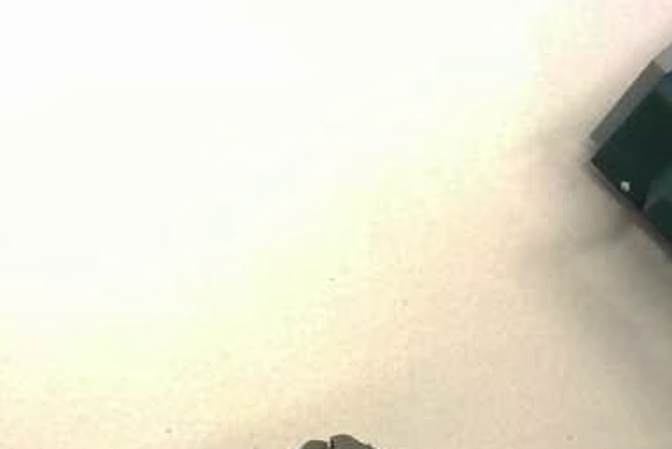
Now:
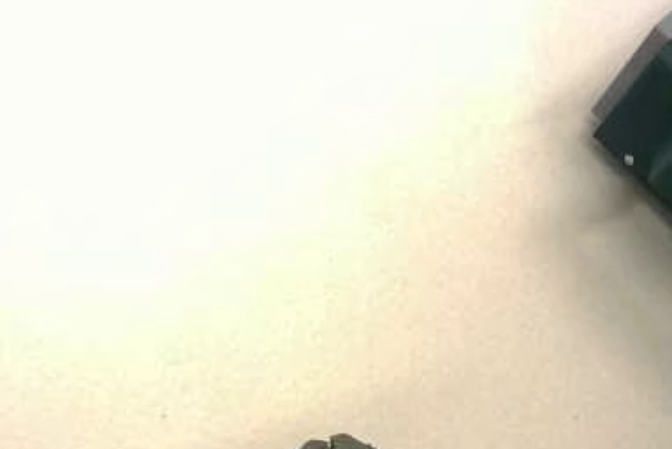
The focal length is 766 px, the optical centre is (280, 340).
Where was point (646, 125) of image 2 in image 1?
[642, 155]
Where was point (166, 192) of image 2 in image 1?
[172, 210]
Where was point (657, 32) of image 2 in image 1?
[654, 65]
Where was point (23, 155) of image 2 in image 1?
[33, 172]
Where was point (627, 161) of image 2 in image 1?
[623, 187]
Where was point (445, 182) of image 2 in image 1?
[446, 204]
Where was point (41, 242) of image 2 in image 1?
[49, 257]
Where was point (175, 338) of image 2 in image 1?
[179, 355]
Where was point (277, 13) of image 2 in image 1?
[283, 34]
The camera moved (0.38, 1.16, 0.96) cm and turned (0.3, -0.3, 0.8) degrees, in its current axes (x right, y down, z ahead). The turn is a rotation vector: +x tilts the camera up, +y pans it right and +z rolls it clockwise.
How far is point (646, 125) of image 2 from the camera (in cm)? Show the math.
In image 1: (642, 155)
Lens distortion: small
Corrected for the turn = (642, 155) rotated by (-0.3, 0.3, -0.8) degrees = (644, 154)
Disparity in y = 154 - 125 = 29 px
Pixels from centre = 154 - 340 = -186 px
Depth = (focal length · move down - pixels from centre · move ahead) / disparity = (766 · 1.16 - (-186) · 0.96) / 29 = (888.56 - (-178.56)) / 29 = 1067.12 / 29 = 36.8 cm
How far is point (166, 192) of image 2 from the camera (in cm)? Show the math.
In image 1: (172, 210)
Lens distortion: small
Corrected for the turn = (172, 210) rotated by (-0.3, 0.3, -0.8) degrees = (174, 216)
Disparity in y = 216 - 192 = 24 px
Pixels from centre = 216 - 340 = -124 px
Depth = (focal length · move down - pixels from centre · move ahead) / disparity = (766 · 1.16 - (-124) · 0.96) / 24 = (888.56 - (-119.04)) / 24 = 1007.6 / 24 = 42.0 cm
